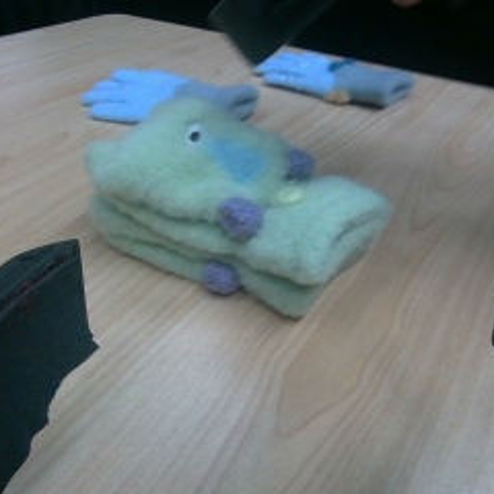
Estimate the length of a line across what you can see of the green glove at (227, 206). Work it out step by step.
Physical span ≈ 6.8 cm
Edge pixels: (193, 278), (264, 130)
Span in the image = √((264 - 193)² + (278 - 130)²) = 164 px
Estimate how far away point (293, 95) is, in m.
0.358
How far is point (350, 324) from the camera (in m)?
0.171
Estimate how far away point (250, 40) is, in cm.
15.0
